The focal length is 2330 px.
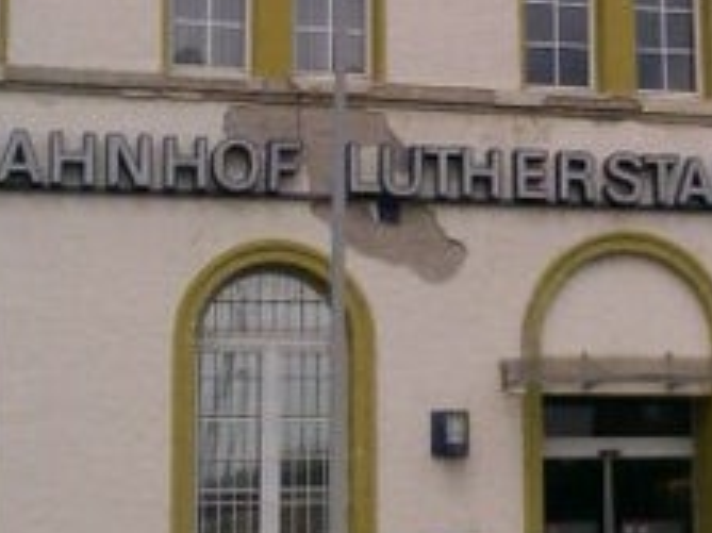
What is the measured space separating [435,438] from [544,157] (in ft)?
9.43

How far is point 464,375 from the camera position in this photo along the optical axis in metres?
21.7

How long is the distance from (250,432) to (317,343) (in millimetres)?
1042

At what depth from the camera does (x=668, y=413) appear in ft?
74.8

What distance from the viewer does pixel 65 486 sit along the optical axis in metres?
20.6

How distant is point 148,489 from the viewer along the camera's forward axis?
20757 millimetres

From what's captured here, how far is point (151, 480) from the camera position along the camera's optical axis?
68.2 ft

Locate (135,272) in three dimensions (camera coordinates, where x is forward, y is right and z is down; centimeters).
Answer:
(2098, -194, 5)

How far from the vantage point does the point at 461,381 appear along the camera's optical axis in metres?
21.7

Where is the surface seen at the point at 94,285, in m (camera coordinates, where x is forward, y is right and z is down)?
(20.86, -2.29, 0.17)

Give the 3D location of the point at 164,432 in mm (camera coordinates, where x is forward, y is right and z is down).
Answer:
(20874, -1675, 1460)

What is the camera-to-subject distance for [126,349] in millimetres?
20874

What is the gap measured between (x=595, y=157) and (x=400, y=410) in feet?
10.1

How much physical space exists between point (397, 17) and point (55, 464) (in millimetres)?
5199

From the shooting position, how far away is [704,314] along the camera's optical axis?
2257 cm

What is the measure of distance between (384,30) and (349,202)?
5.63 ft

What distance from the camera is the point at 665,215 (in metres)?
22.5

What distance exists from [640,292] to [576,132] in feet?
5.48
